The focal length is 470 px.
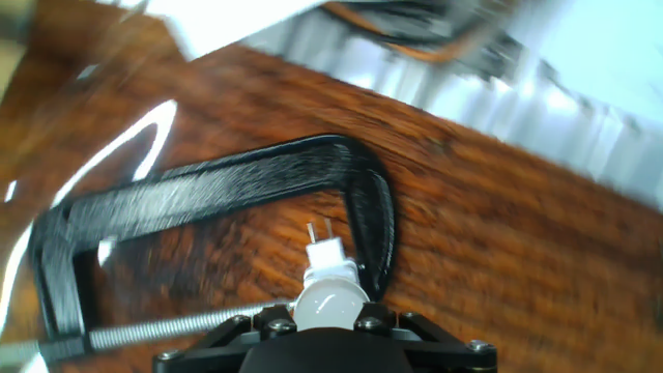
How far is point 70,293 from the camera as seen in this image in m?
0.373

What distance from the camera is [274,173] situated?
0.372 m

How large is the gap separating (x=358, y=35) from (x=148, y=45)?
0.171m

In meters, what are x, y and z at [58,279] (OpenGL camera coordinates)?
(-0.220, -0.077, -0.374)

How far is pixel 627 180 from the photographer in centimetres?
36.2

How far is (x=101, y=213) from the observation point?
1.236 ft

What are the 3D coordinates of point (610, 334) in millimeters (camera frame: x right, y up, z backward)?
(215, -118, -366)

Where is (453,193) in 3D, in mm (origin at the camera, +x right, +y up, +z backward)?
(94, -9, -372)

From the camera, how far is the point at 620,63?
1.174ft

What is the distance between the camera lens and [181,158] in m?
0.381

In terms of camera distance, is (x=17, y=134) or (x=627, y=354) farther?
(x=17, y=134)

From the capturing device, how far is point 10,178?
0.388 m

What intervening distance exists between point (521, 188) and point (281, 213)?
0.191m

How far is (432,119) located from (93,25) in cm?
28.8

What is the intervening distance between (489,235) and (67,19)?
385 millimetres

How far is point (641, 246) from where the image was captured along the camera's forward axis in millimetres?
362

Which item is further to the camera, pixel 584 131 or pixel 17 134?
pixel 17 134

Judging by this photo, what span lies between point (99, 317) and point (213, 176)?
0.484 ft

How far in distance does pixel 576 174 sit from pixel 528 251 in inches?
2.76

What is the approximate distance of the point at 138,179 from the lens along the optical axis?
1.248 feet
